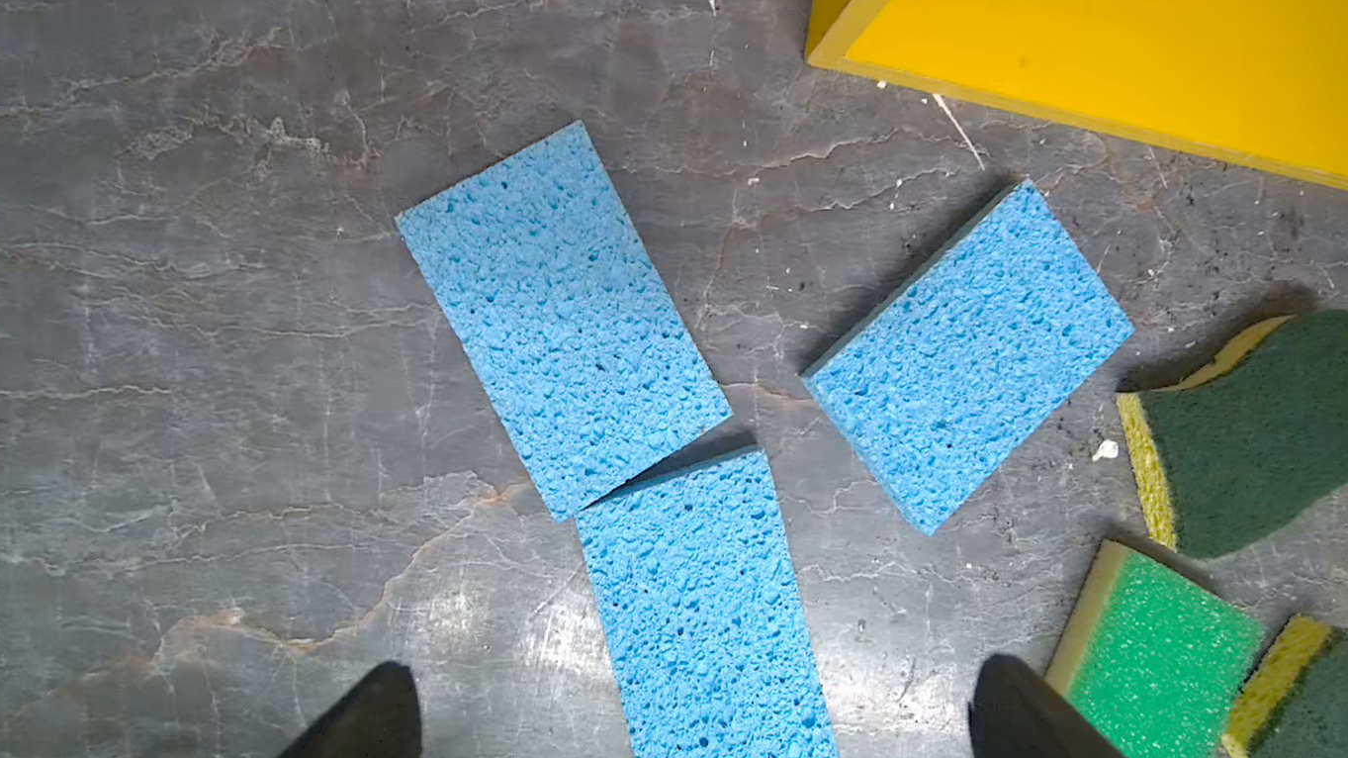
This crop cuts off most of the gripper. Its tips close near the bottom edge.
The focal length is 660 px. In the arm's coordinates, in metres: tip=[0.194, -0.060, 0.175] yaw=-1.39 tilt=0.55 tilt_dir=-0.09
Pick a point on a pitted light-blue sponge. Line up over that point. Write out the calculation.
Pitted light-blue sponge: at (683, 542)
Where the gripper would land: (633, 502)
Gap right in the picture ~ 0.018 m
Gap up in the picture ~ -0.016 m
Picture right, in the arm's axes = (cos(yaw), sin(yaw)) = (cos(-1.39), sin(-1.39)) = (0.180, -0.984)
Picture up, in the arm's axes = (-sin(yaw), cos(yaw)) = (0.984, 0.180)
Move = gap right * picture right + gap up * picture up = 0.018 * (0.180, -0.984) + (-0.016) * (0.984, 0.180) = (-0.013, -0.021) m
New position = tip + move = (0.194, -0.060) + (-0.013, -0.021) = (0.181, -0.081) m
Length of the move = sqrt((-0.013)**2 + (-0.021)**2) = 0.025 m
Lined up to begin with (within 0.02 m)? 0.025 >= 0.02, so no
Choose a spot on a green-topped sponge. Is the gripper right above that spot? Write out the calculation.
Green-topped sponge: at (1277, 423)
Where the gripper would land: (633, 502)
Gap right in the picture ~ 0.265 m
Gap up in the picture ~ 0.023 m
Picture right, in the arm's axes = (cos(yaw), sin(yaw)) = (cos(-1.39), sin(-1.39)) = (0.180, -0.984)
Picture up, in the arm's axes = (-sin(yaw), cos(yaw)) = (0.984, 0.180)
Move = gap right * picture right + gap up * picture up = 0.265 * (0.180, -0.984) + 0.023 * (0.984, 0.180) = (0.070, -0.257) m
New position = tip + move = (0.194, -0.060) + (0.070, -0.257) = (0.264, -0.317) m
Length of the move = sqrt(0.070**2 + (-0.257)**2) = 0.266 m
Lined up (within 0.02 m)? 0.266 >= 0.02, so no
